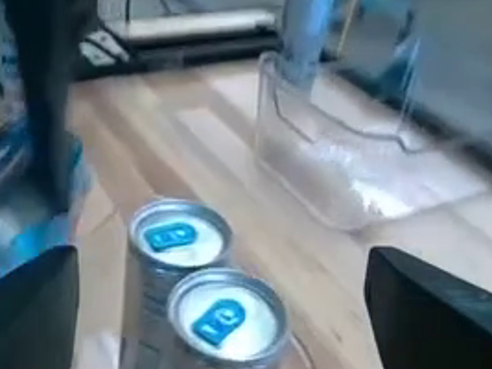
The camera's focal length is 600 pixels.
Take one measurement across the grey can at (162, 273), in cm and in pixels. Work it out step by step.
Physical span ~ 10.1 cm
Opposite edges: (119, 367), (196, 203)
Span in the image = sqrt((196 - 119)**2 + (367 - 203)**2) = 181 px
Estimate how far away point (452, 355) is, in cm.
7.9
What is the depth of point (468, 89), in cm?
302.4
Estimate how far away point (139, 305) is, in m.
0.291
